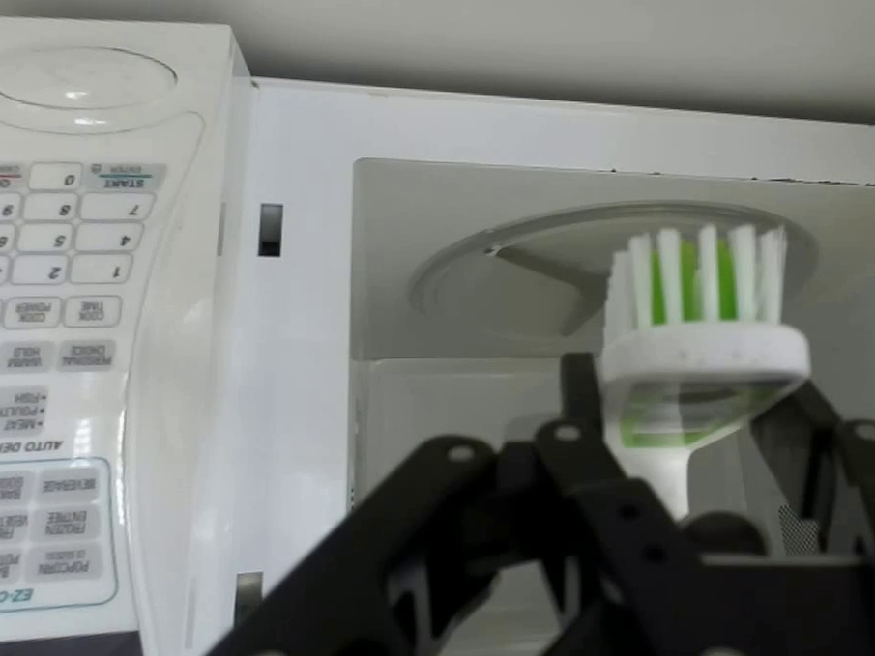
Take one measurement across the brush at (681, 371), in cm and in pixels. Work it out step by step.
True size ≈ 4.3 cm
Endpoints: (599, 382), (810, 354)
Size in pixels = √((810 - 599)² + (382 - 354)²) = 213 px
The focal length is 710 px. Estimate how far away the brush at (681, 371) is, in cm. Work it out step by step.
Depth = focal length × true size / size in pixels = 710 × 4.3 / 213 = 14.3 cm
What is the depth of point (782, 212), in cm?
40.4
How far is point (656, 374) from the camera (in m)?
0.143
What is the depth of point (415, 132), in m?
0.329
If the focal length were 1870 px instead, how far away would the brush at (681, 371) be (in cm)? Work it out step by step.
Depth = focal length × true size / size in pixels = 1870 × 4.3 / 213 = 37.8 cm
